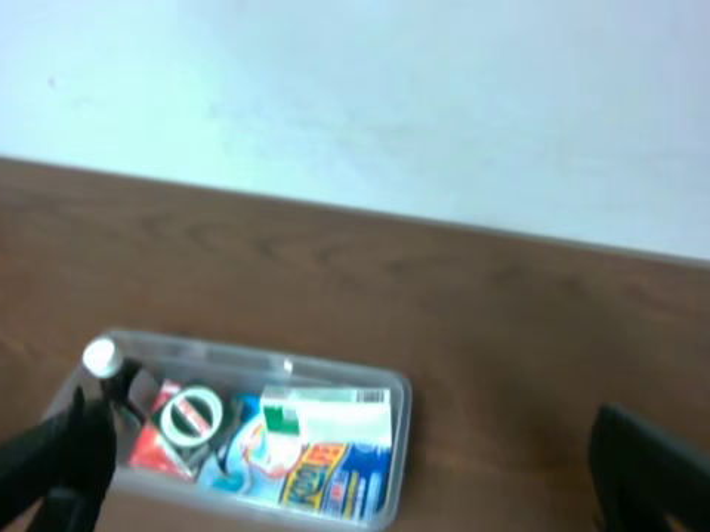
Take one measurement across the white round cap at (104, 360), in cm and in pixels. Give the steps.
Real size ≈ 3.6 cm
Edges: (89, 345), (116, 372)
Apparent size = √((116 − 89)² + (372 − 345)²) = 38 px
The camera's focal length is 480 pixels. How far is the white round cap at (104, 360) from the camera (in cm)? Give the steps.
Distance = focal length × real size / apparent size = 480 × 3.6 / 38 = 45.5 cm
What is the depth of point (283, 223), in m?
0.722
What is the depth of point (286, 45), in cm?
56.9
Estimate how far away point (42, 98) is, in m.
0.759
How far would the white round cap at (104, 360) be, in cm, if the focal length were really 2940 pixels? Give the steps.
Distance = focal length × real size / apparent size = 2940 × 3.6 / 38 = 278.5 cm
